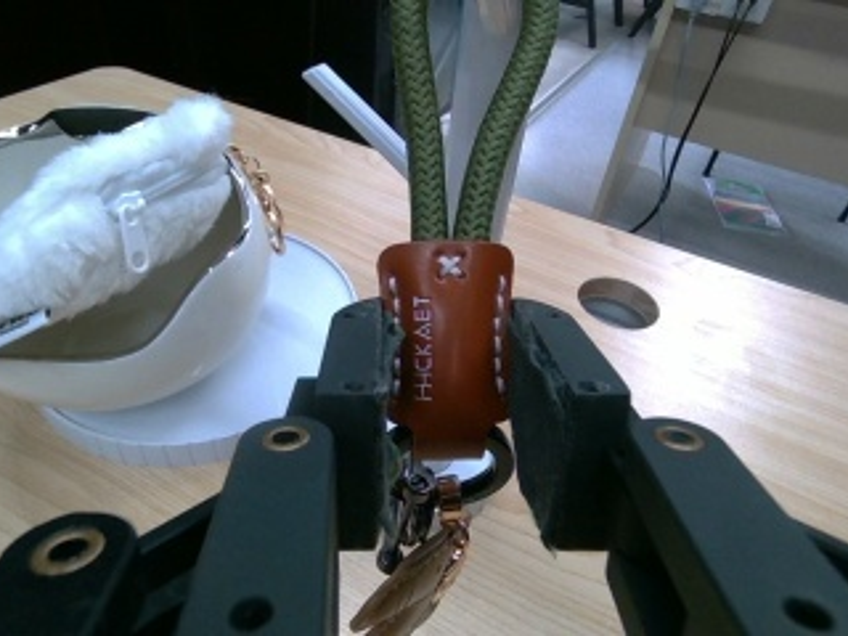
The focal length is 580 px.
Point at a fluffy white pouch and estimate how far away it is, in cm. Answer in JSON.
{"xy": [67, 226], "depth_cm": 16.6}
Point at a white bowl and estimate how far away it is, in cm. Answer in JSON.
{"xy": [94, 359], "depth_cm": 20.2}
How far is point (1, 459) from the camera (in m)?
0.249
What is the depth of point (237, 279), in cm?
22.5
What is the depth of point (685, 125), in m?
1.295
